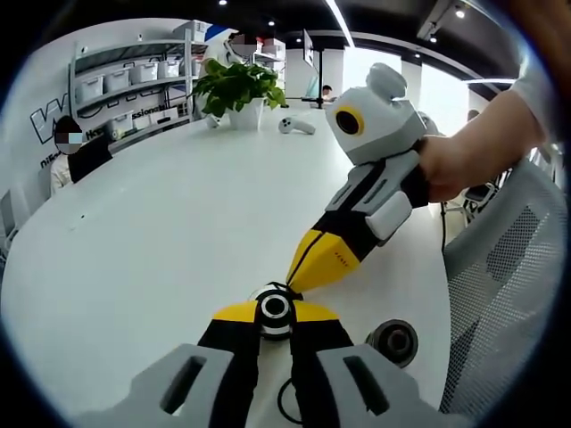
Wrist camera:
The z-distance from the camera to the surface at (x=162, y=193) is 29.2 centimeters.
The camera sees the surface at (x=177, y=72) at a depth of 145.7 centimeters.
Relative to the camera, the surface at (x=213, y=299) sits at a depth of 14.3 centimeters.
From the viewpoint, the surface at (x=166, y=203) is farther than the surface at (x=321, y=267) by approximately 15.1 centimeters.
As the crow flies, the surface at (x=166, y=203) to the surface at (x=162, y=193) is 4.8 centimeters.
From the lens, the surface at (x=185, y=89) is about 200.4 centimeters away.
